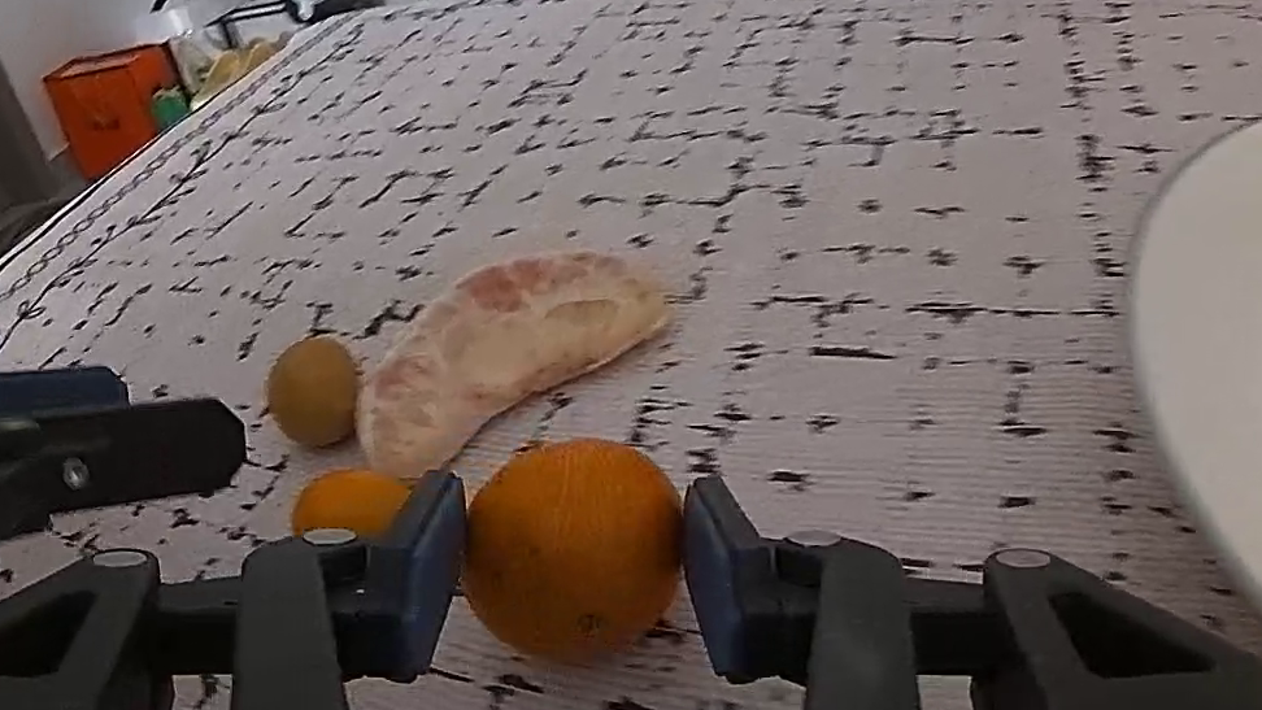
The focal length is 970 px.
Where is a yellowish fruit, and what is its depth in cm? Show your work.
Location: (309, 392)
Opposite edges: (305, 445), (319, 337)
Size in pixels = √((319 - 305)² + (445 - 337)²) = 109 px
Physical size ≈ 2.8 cm
Distance from the camera = focal length · physical size / size in pixels = 970 · 2.8 / 109 = 24.9 cm
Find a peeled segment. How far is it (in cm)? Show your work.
Location: (519, 327)
Opposite edges: (359, 430), (631, 261)
Size in pixels = √((631 - 359)² + (430 - 261)²) = 320 px
Physical size ≈ 8.4 cm
Distance from the camera = focal length · physical size / size in pixels = 970 · 8.4 / 320 = 25.5 cm
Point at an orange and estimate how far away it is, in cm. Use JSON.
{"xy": [577, 527], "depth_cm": 12.8}
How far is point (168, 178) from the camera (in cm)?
43.2
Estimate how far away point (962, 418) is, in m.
0.20
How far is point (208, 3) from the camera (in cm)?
190.8
